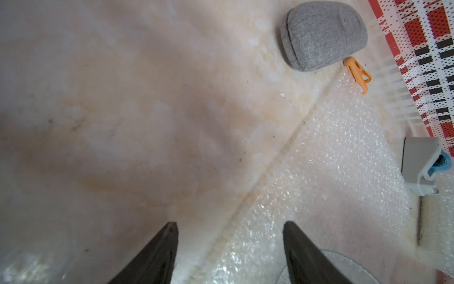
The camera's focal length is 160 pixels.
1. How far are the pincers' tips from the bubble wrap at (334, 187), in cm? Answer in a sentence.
The bubble wrap at (334, 187) is located 17.4 cm from the end effector's fingertips.
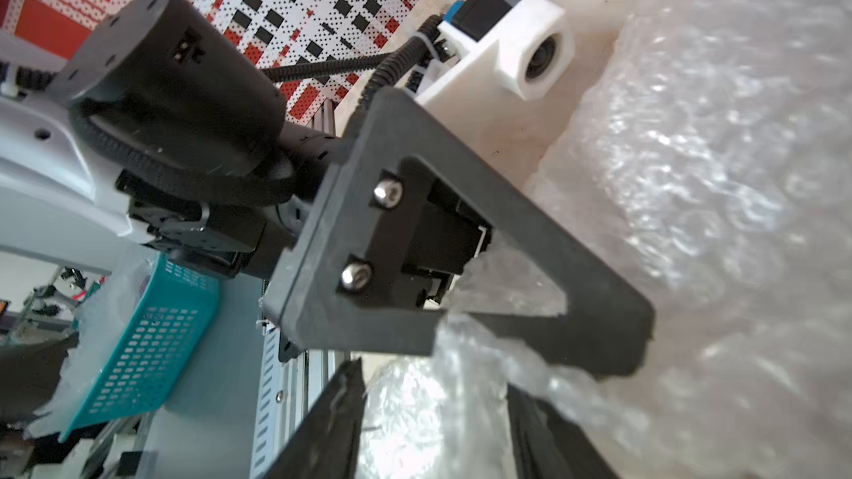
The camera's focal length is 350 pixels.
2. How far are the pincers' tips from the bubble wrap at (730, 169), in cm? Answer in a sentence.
The bubble wrap at (730, 169) is located 9.0 cm from the end effector's fingertips.
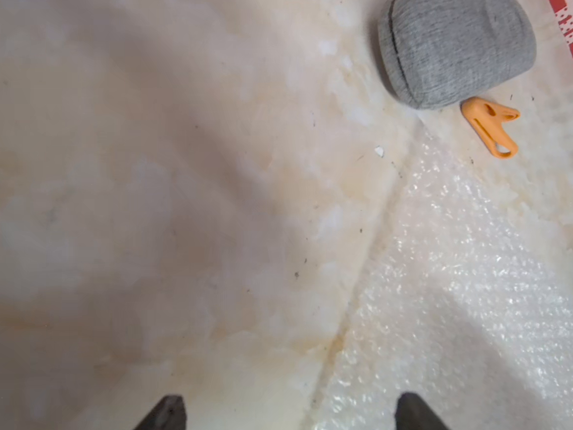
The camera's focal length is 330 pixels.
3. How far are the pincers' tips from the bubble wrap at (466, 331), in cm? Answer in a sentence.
The bubble wrap at (466, 331) is located 17.2 cm from the end effector's fingertips.
